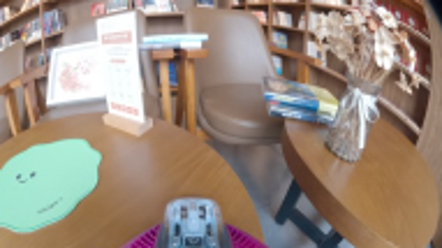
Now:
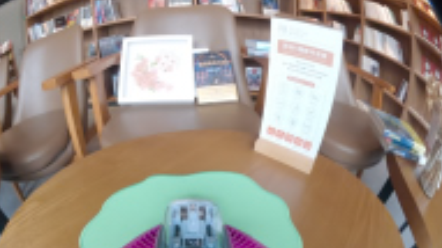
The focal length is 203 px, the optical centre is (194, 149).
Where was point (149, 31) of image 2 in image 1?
[74, 40]
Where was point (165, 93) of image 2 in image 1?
[83, 93]
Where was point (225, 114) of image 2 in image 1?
hidden
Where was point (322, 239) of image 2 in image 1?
[119, 183]
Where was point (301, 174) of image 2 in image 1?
[132, 137]
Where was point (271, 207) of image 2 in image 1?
[90, 159]
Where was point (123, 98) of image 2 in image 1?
[51, 100]
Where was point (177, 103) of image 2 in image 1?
[92, 100]
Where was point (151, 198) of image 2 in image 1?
[27, 158]
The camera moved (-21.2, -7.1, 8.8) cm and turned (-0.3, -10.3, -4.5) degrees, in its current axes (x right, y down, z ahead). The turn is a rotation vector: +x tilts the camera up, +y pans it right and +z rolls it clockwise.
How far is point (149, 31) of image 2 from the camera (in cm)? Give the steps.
In image 1: (74, 40)
Lens distortion: too large to triangulate
Depth by eye: about 76.2 cm
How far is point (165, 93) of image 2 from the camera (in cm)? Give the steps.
In image 1: (83, 93)
Lens distortion: too large to triangulate
Depth by eye: about 76.1 cm
